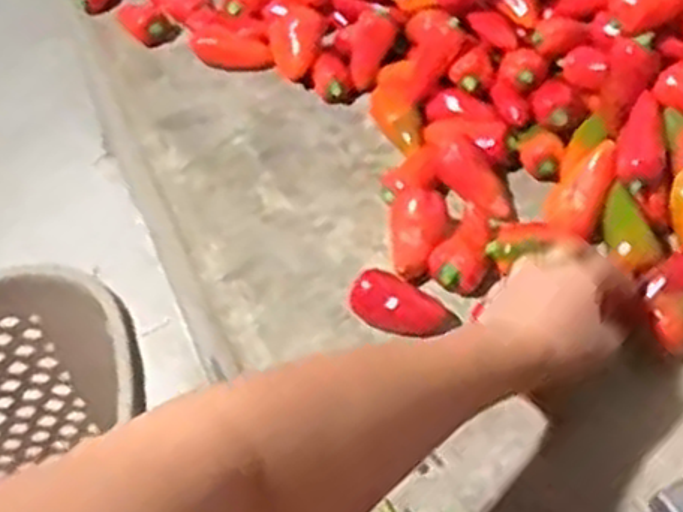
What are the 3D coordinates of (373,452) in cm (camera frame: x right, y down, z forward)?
(1.4, 7.9, 41.8)

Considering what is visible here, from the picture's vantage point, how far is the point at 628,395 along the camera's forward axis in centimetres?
62.3

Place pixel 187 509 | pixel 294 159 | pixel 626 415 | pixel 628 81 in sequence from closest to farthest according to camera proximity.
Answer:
pixel 187 509
pixel 626 415
pixel 628 81
pixel 294 159

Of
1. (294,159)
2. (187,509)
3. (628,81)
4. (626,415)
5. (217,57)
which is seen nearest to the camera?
(187,509)

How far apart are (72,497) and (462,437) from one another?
1.061 ft

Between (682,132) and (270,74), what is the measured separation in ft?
1.25

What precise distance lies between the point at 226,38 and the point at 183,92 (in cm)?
7.2

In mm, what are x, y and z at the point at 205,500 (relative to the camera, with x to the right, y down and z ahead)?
(-43, 79, 343)

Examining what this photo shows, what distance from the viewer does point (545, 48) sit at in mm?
764

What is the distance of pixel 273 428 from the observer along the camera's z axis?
37.3 cm

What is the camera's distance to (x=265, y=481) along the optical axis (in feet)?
1.20

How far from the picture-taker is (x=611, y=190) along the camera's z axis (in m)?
0.69

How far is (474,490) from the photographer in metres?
0.59

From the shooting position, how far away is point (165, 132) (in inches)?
33.47

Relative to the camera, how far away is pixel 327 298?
702 mm

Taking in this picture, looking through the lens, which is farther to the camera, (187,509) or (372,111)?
(372,111)

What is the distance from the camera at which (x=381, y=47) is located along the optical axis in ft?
2.79

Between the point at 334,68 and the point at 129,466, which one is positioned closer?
the point at 129,466

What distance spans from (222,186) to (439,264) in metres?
0.21

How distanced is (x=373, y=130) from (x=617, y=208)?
231mm

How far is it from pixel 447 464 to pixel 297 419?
0.24 m

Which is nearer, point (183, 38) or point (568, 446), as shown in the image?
point (568, 446)

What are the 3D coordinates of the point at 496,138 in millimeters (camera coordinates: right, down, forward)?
(122, -92, 772)
